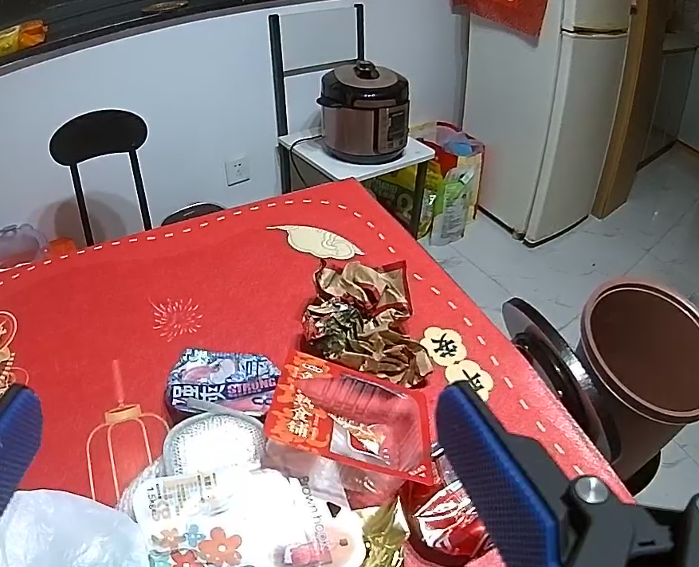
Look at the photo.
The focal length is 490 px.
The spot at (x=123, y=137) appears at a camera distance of 104.5 cm.
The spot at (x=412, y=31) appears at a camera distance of 172.5 cm.
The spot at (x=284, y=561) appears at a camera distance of 32.4 cm.
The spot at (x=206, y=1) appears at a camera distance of 126.3 cm.
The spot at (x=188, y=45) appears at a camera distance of 128.3 cm.
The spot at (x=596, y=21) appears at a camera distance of 136.3 cm.
